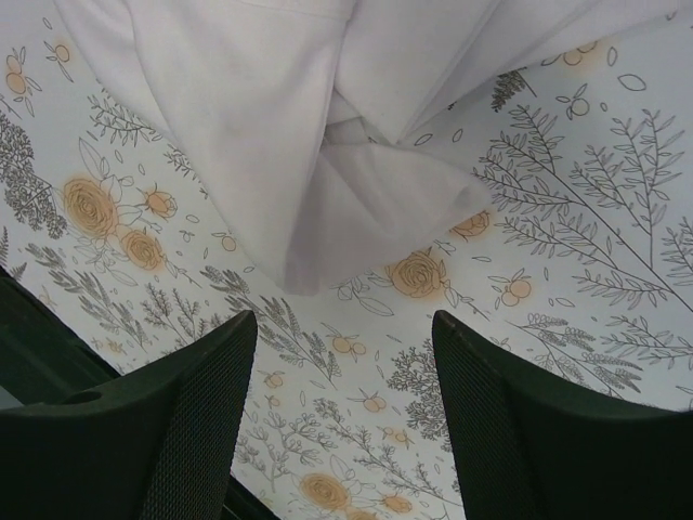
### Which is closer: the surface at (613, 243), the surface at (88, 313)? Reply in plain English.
The surface at (613, 243) is closer.

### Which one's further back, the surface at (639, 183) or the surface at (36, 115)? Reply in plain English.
Probably the surface at (36, 115).

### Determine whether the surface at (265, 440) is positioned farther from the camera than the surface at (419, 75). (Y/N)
Y

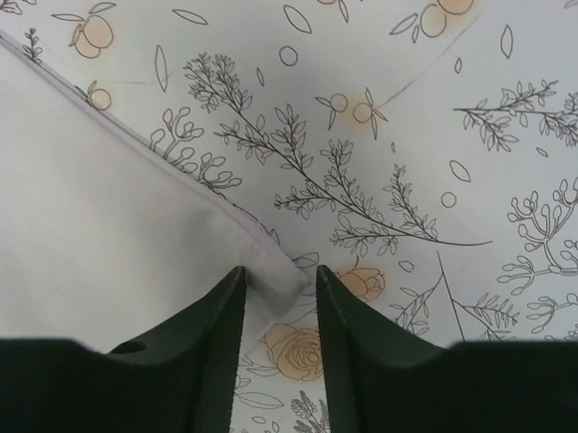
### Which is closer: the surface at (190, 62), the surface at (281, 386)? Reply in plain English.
The surface at (190, 62) is closer.

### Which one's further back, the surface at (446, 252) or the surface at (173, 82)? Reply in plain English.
Probably the surface at (446, 252).

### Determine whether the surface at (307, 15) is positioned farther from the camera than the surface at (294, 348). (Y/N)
N

